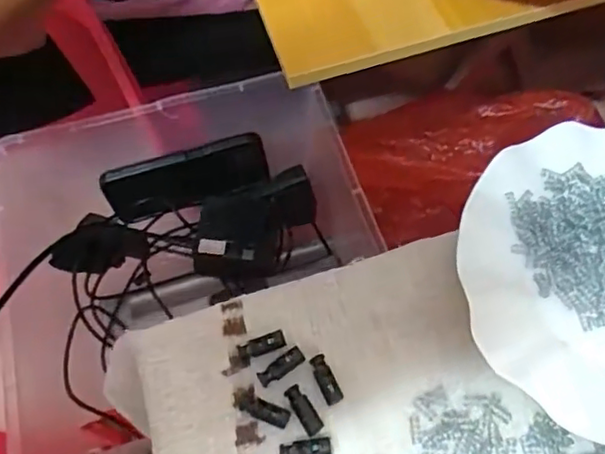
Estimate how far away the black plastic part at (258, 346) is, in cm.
30.7
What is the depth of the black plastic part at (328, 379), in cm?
30.1
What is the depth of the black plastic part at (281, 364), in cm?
30.2
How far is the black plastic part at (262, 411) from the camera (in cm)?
29.3
